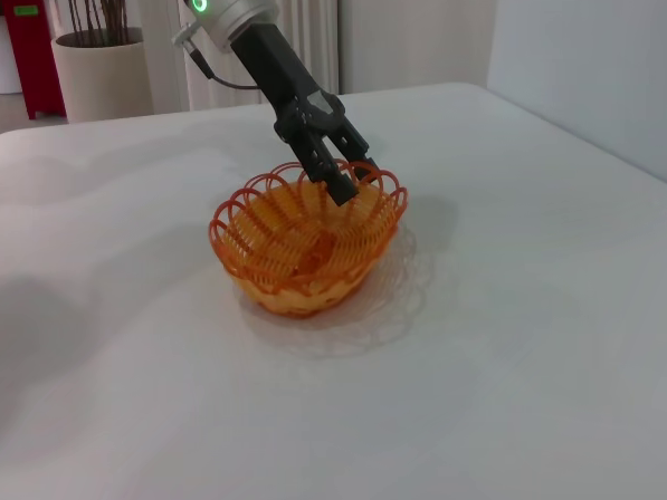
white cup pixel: Can't see any white cup.
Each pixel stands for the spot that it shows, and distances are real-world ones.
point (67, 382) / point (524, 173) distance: 44.2 centimeters.
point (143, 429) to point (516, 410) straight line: 19.6 centimeters.
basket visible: Yes.
